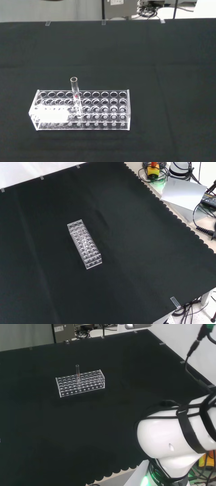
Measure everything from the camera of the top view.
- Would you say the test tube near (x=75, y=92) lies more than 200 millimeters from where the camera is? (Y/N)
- Y
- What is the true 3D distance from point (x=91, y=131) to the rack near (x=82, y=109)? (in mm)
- 64 millimeters
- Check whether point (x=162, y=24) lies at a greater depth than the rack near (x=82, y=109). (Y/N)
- Y
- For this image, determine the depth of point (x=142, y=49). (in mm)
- 830 millimeters
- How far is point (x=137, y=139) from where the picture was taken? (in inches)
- 21.5 inches
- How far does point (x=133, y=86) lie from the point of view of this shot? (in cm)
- 68.4 centimeters
